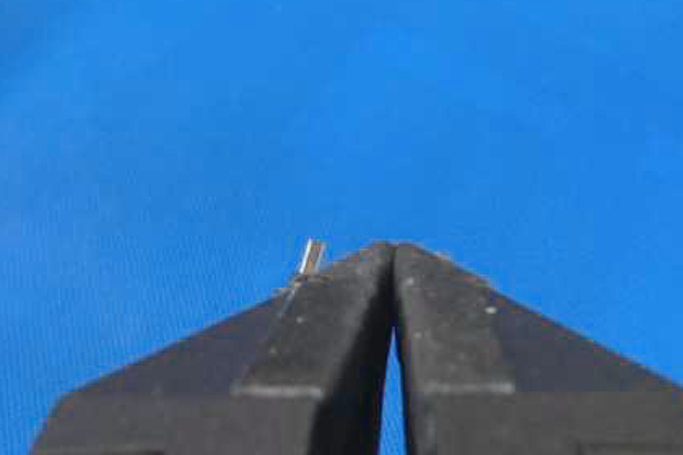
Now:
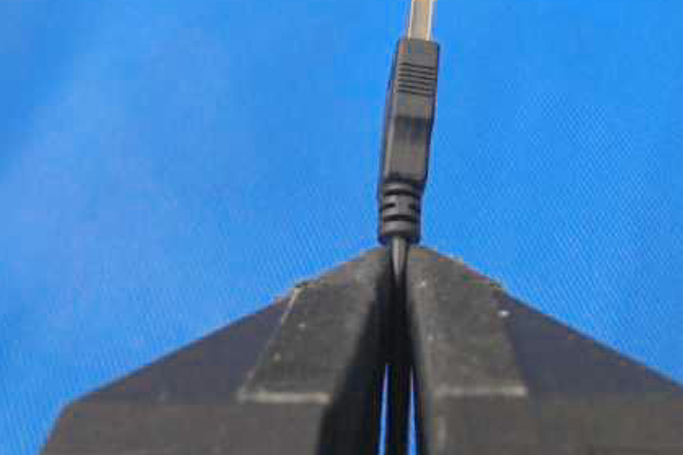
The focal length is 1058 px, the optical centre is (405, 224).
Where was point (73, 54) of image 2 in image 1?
[36, 63]
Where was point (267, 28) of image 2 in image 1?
[228, 79]
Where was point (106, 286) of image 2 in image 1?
[18, 277]
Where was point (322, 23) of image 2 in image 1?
[281, 85]
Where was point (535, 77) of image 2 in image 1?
[471, 172]
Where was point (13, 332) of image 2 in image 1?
out of view
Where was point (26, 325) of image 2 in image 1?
out of view
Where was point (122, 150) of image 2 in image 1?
[64, 156]
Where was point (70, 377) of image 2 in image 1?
out of view
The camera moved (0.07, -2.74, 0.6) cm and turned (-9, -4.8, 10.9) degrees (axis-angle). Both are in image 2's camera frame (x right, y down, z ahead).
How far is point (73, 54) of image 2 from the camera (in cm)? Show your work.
Match in image 1: (36, 63)
Lens distortion: small
With the camera's turn undone = (36, 63) rotated by (9, 4.8, -10.9) degrees = (83, -39)
Parallax in y = -39 - 54 = -93 px
Pixels from centre = -39 - 224 = -263 px
Depth = (focal length · move down - pixels from centre · move ahead) / parallax = (1058 · (-2.74) - (-263) · 0.6) / (-93) = (-2898.92 - (-157.8)) / (-93) = -2741.12 / (-93) = 29.5 cm
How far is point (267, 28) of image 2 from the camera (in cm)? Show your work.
Match in image 1: (228, 79)
Lens distortion: small
With the camera's turn undone = (228, 79) rotated by (9, 4.8, -10.9) degrees = (273, -63)
Parallax in y = -63 - 28 = -91 px
Pixels from centre = -63 - 224 = -287 px
Depth = (focal length · move down - pixels from centre · move ahead) / parallax = (1058 · (-2.74) - (-287) · 0.6) / (-91) = (-2898.92 - (-172.2)) / (-91) = -2726.72 / (-91) = 30.0 cm
